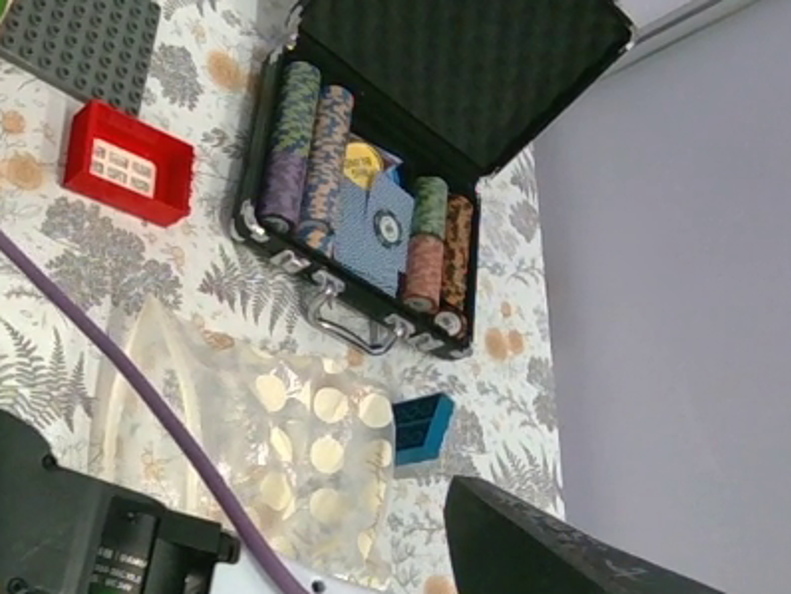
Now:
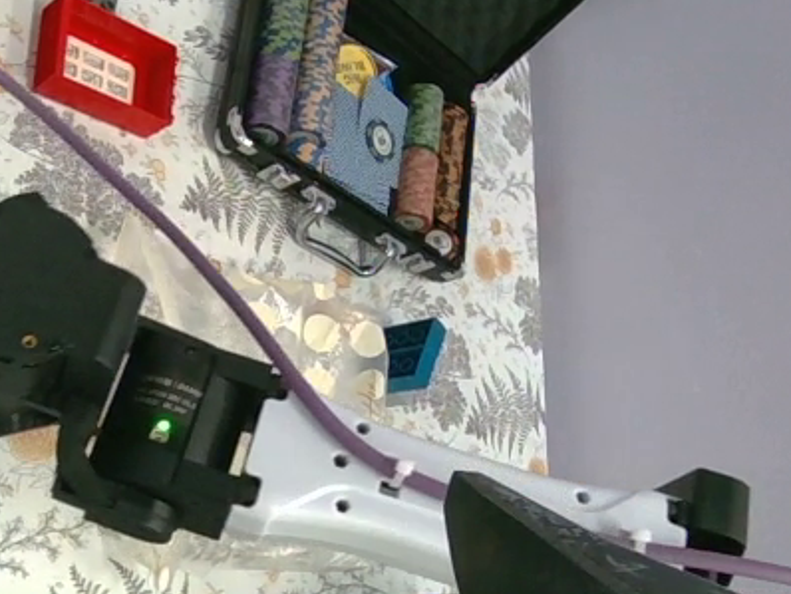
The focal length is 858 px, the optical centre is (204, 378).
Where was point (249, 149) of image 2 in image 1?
[262, 237]
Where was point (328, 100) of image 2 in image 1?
[336, 192]
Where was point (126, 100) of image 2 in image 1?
[147, 194]
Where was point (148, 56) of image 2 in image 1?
[168, 155]
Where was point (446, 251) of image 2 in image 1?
[454, 331]
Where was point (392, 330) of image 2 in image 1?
[402, 405]
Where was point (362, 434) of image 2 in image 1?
moved
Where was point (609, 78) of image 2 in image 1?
[610, 169]
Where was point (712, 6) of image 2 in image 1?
[703, 102]
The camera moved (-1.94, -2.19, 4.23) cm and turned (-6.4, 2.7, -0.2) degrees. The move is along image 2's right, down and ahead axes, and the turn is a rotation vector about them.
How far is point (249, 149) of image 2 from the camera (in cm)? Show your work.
Match in image 1: (262, 237)
Lens distortion: small
Without the rotation = (262, 237) rotated by (6.4, -2.7, 0.2) degrees = (223, 137)
Disparity in x = 223 − 249 = -26 px
Pixels from centre = 223 − 204 = 19 px
Depth = (focal length × move right − pixels from centre × move ahead) / disparity = (858 × (-1.94) − 19 × 4.23) / (-26) = (-1664.52 − 80.37) / (-26) = -1744.89 / (-26) = 67.1 cm
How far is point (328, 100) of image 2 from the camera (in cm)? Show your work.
Match in image 1: (336, 192)
Lens distortion: small
Without the rotation = (336, 192) rotated by (6.4, -2.7, 0.2) degrees = (299, 91)
Disparity in x = 299 − 328 = -29 px
Pixels from centre = 299 − 204 = 95 px
Depth = (focal length × move right − pixels from centre × move ahead) / disparity = (858 × (-1.94) − 95 × 4.23) / (-29) = (-1664.52 − 401.85) / (-29) = -2066.37 / (-29) = 71.3 cm
